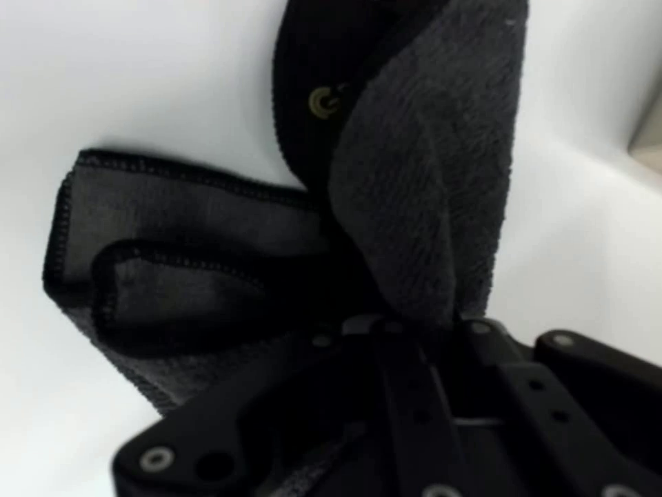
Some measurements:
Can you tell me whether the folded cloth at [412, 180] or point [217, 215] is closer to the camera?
the folded cloth at [412, 180]
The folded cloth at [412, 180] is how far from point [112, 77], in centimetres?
about 11.4 centimetres
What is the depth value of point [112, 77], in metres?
about 0.173 metres
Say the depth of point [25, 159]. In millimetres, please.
about 173 millimetres
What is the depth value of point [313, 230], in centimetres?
about 17.3 centimetres
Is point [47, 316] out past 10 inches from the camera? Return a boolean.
false
